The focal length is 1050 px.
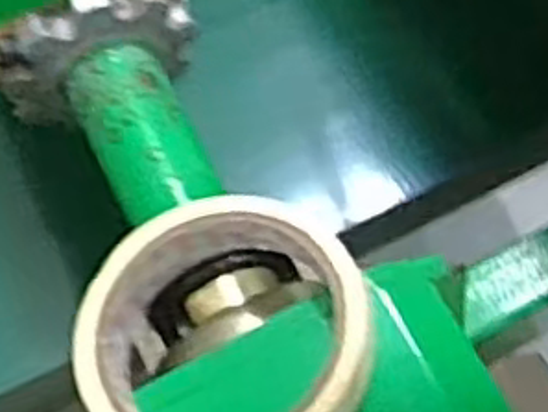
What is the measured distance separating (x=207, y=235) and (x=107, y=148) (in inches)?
3.92

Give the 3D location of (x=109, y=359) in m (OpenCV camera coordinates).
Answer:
(-0.053, 0.050, 0.355)

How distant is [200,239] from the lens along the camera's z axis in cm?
37.0

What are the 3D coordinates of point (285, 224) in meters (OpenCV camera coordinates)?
(0.004, 0.006, 0.351)

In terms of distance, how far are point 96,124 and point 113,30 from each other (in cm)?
4.0

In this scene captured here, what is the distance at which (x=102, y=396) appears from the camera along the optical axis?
339mm

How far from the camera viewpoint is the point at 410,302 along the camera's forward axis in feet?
1.232

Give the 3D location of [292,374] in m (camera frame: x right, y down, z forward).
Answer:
(0.006, 0.057, 0.358)

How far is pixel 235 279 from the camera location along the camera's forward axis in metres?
0.428

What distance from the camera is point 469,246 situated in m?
0.936

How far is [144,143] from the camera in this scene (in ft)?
1.463

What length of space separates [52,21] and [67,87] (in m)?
0.032

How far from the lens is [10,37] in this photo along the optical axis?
0.451 meters

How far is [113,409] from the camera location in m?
0.337

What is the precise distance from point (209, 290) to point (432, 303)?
9.5 cm

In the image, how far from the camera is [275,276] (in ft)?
1.401
